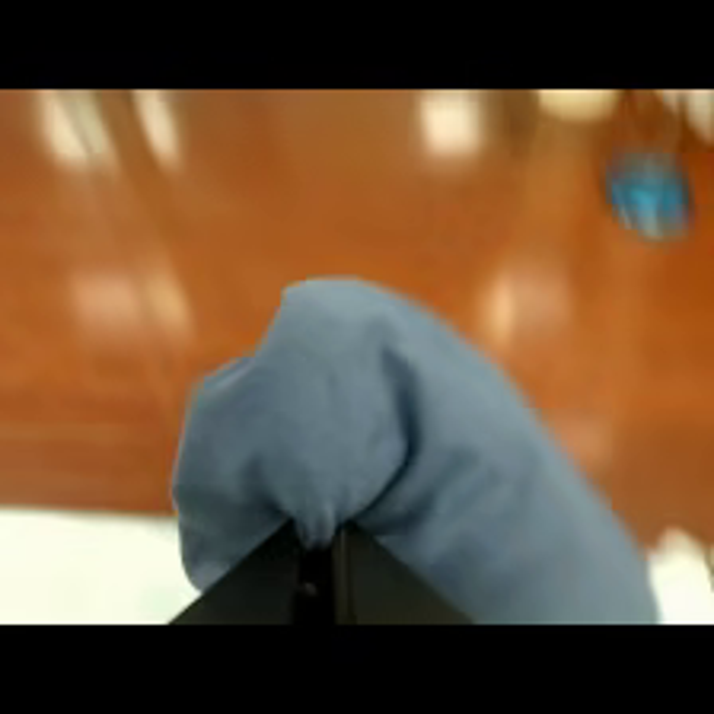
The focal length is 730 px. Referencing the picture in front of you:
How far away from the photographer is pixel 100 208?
818mm

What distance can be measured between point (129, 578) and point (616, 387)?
0.509 meters

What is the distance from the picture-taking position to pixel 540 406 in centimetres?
73.3

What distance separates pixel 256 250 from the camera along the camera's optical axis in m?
0.804

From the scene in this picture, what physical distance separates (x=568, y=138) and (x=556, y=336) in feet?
0.746

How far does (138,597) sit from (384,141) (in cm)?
54.6

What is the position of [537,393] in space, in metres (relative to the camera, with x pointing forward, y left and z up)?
(0.741, -0.230, 0.003)

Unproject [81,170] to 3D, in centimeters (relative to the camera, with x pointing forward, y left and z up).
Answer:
(82.2, 25.7, 25.4)

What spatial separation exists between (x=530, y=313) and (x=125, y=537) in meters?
0.471

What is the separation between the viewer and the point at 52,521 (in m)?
0.686

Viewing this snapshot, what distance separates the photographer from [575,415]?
72.7 centimetres

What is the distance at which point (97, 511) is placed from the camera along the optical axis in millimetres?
691

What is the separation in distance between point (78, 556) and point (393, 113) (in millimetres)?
578

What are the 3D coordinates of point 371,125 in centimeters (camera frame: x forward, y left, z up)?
(82.1, -6.9, 30.4)

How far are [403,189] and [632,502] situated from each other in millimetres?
403

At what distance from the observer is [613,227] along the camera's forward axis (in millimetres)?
789

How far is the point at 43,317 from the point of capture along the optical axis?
80.0cm

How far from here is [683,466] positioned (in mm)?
690
